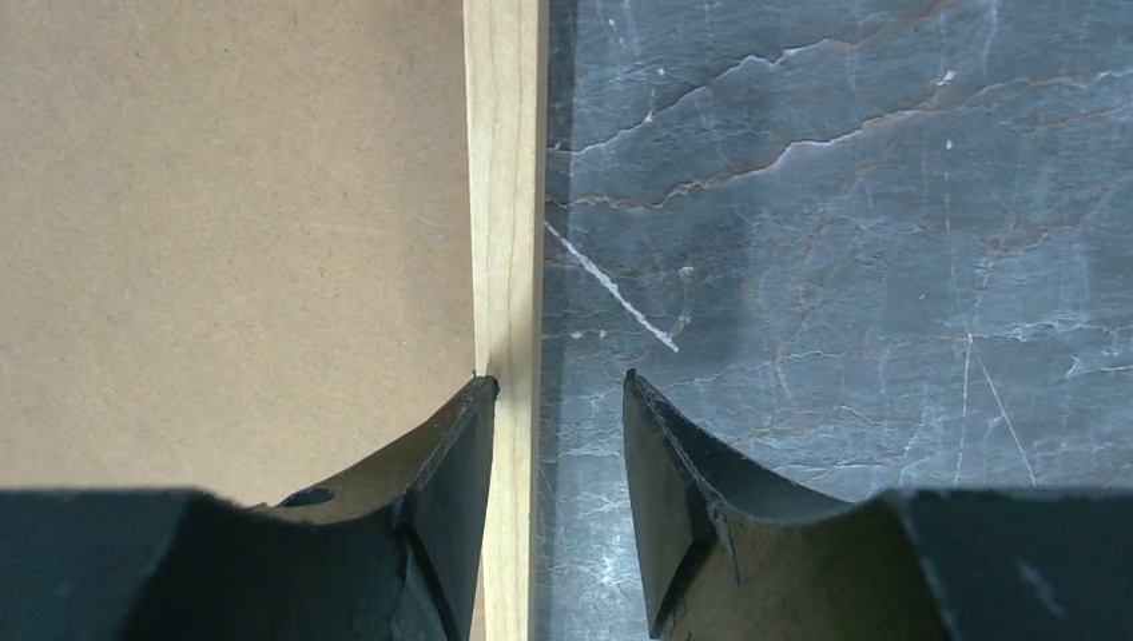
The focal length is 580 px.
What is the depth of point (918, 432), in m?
0.16
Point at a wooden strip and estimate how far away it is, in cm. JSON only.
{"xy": [501, 40], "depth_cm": 11.9}
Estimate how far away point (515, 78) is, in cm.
12.2
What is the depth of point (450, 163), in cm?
13.7
